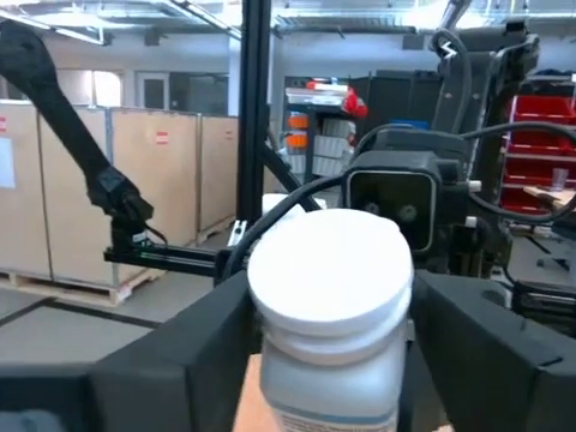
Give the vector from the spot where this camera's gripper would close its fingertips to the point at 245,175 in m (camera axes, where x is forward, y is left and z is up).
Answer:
(0.502, 0.079, 0.082)

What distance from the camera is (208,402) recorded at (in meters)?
0.068

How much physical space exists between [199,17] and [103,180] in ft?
14.587

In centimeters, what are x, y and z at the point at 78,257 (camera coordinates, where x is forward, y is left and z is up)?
(219.4, 117.9, -23.4)

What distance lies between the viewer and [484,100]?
340mm

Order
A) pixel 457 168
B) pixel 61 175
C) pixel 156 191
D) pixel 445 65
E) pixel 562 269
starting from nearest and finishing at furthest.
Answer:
1. pixel 457 168
2. pixel 445 65
3. pixel 61 175
4. pixel 156 191
5. pixel 562 269

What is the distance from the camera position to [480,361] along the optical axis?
0.071 metres

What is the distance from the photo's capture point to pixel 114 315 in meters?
2.120

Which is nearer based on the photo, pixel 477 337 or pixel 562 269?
pixel 477 337

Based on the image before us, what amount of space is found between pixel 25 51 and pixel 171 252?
1.251 feet

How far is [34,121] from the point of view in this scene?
6.648 ft

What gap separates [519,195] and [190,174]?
3204mm

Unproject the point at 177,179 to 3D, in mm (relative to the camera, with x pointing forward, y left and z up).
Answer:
(2690, 763, 251)

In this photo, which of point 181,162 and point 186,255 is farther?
point 181,162

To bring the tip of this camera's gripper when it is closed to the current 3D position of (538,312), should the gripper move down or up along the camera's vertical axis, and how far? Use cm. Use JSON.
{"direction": "down", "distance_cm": 2.8}

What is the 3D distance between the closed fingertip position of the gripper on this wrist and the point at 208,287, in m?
2.544

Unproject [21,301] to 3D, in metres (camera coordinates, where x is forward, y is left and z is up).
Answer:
(2.213, 1.519, -0.489)

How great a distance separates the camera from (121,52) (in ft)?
15.266

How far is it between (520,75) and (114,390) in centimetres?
44.5

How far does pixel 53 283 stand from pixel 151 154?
99.9 cm

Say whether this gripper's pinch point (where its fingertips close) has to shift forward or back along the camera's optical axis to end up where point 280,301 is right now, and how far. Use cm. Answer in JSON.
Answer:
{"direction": "back", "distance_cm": 2.4}

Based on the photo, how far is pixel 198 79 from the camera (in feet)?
15.005

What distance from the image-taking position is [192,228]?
2.990 metres

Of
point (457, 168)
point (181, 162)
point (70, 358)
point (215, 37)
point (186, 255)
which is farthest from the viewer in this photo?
point (215, 37)

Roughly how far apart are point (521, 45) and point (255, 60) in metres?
0.344

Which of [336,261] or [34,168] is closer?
[336,261]

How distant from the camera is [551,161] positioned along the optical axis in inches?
147.75
